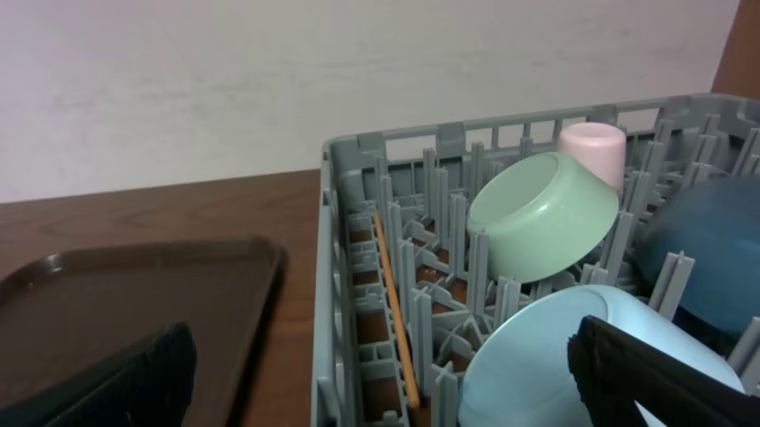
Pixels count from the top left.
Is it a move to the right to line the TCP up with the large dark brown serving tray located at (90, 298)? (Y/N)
N
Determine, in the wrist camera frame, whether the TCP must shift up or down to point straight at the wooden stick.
Down from the camera's view.
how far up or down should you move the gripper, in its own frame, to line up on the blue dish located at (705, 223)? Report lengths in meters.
Move the gripper 0.038 m down.
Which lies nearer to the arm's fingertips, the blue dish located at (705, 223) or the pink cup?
That's the blue dish.
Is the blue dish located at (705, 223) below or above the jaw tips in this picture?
In the picture, the blue dish located at (705, 223) is above the jaw tips.
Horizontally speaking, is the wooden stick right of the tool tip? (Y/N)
Y
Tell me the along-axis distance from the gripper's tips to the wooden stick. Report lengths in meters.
Still 0.107 m.
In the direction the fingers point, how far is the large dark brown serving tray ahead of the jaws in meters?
0.257 m in the pointing direction.
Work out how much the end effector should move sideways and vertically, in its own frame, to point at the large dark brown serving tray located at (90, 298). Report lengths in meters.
It's 0.306 m left and 0.181 m down.
